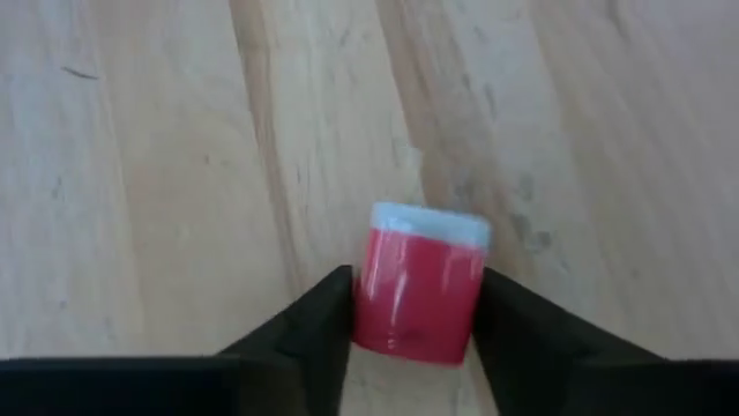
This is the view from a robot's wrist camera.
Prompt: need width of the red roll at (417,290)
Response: Approx. 1.0 in.

